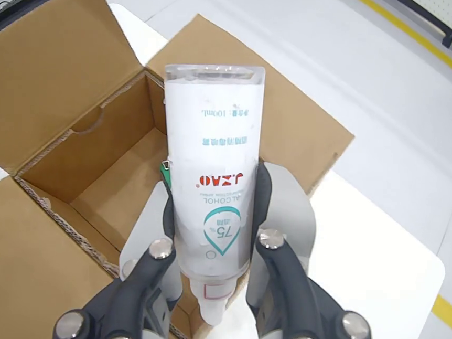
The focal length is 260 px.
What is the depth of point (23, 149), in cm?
29.9
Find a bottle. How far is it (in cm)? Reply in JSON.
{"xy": [213, 158], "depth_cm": 9.7}
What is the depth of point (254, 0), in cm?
164.5
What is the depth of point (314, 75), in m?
1.505
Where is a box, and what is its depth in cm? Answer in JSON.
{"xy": [52, 146], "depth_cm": 32.1}
